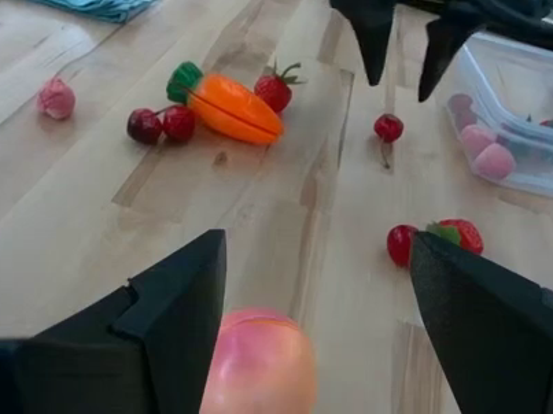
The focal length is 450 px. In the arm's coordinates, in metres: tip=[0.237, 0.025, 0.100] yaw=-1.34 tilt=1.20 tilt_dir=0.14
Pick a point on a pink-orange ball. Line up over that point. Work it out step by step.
Pink-orange ball: pixel (254, 359)
Spot straight below the gripper: (250, 406)
Error right in the picture ≈ 0.000 m
Error up in the picture ≈ 0.016 m
Picture right, in the arm's axes = (cos(yaw), sin(yaw)) = (cos(-1.34), sin(-1.34)) = (0.229, -0.973)
Picture up, in the arm's axes = (-sin(yaw), cos(yaw)) = (0.973, 0.229)
Move = error right × picture right + error up × picture up = 0.000 × (0.229, -0.973) + 0.016 × (0.973, 0.229) = (0.016, 0.004) m
New position = tip + move = (0.237, 0.025) + (0.016, 0.004) = (0.253, 0.029) m
Length of the move = √(0.016² + 0.004²) = 0.016 m
Lined up to begin with (within 0.02 m)? 0.016 < 0.02, so yes
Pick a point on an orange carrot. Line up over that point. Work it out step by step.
Orange carrot: pixel (228, 106)
Spot straight below the gripper: (250, 406)
Error right in the picture ≈ -0.026 m
Error up in the picture ≈ 0.214 m
Picture right, in the arm's axes = (cos(yaw), sin(yaw)) = (cos(-1.34), sin(-1.34)) = (0.229, -0.973)
Picture up, in the arm's axes = (-sin(yaw), cos(yaw)) = (0.973, 0.229)
Move = error right × picture right + error up × picture up = -0.026 × (0.229, -0.973) + 0.214 × (0.973, 0.229) = (0.202, 0.074) m
New position = tip + move = (0.237, 0.025) + (0.202, 0.074) = (0.439, 0.099) m
Length of the move = √(0.202² + 0.074²) = 0.215 m
Lined up to begin with (within 0.02 m)? 0.215 ≥ 0.02, so no
